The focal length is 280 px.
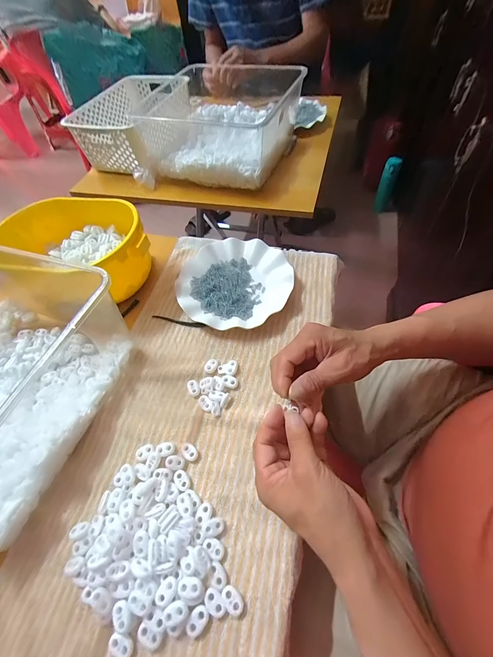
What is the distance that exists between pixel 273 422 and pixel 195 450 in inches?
4.23

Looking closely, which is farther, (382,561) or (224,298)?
(224,298)

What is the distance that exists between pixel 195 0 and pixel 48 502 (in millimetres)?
1478

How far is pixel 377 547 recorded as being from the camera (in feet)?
0.739

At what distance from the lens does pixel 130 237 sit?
1.308 feet

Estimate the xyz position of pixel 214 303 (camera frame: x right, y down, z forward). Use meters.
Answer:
(-0.050, -0.038, 0.432)

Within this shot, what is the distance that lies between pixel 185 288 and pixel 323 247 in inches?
36.85

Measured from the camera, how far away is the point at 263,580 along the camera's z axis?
0.265 meters

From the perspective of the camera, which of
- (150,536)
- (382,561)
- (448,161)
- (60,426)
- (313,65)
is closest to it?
(382,561)

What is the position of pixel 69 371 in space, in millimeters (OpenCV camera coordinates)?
(-253, 61, 399)

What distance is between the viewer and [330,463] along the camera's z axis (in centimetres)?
46.8

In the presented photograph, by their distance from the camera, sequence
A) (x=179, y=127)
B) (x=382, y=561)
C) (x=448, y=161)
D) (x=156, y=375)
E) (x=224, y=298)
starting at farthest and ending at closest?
(x=448, y=161) → (x=179, y=127) → (x=224, y=298) → (x=156, y=375) → (x=382, y=561)

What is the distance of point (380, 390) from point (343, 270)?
99.9cm

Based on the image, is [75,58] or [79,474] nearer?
[79,474]

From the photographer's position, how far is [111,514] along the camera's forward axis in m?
0.295

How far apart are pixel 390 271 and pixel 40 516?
136.9cm

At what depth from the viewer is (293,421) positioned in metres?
0.282

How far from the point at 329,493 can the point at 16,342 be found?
47.8cm

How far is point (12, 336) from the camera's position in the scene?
0.436 m

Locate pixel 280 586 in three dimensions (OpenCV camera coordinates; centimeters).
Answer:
(3.1, 23.9, 26.1)

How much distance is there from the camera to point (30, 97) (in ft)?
5.921

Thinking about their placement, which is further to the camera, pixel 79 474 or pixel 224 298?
pixel 224 298

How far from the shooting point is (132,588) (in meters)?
0.259
